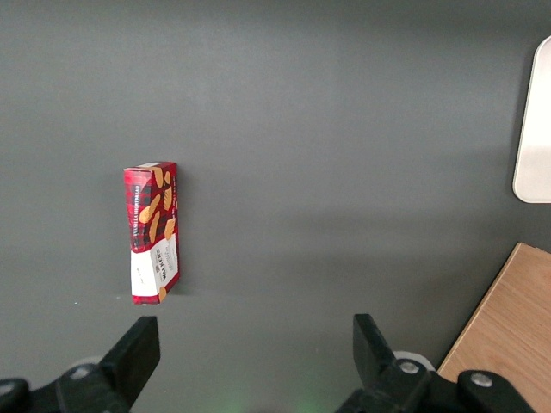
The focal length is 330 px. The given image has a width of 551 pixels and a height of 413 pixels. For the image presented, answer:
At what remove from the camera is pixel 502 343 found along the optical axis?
1.702 feet

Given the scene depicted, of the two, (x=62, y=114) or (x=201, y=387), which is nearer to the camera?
(x=62, y=114)

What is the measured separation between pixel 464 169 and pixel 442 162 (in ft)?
0.13

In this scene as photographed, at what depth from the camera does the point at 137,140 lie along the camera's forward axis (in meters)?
0.52

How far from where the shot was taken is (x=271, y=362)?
627mm

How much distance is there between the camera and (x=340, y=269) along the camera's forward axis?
580 millimetres

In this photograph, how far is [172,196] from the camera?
1.703ft

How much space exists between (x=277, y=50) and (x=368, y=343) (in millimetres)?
471

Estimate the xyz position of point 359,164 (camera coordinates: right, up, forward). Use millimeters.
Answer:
(131, 74, 535)

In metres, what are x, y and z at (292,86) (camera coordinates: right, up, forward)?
(0.022, 0.188, 0.504)

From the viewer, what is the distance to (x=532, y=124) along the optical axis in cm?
52.0

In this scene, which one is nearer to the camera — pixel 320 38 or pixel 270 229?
pixel 320 38

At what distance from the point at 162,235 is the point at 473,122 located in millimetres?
512

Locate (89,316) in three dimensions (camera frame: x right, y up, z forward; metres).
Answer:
(-0.334, -0.187, 0.590)

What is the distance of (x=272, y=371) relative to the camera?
0.63 metres

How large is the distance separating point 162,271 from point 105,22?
1.219 feet

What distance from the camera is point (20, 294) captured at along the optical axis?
57.7cm

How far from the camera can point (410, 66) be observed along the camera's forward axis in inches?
19.65

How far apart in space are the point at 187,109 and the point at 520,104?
1.694 feet

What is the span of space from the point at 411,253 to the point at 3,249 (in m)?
0.63

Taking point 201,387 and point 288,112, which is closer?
point 288,112
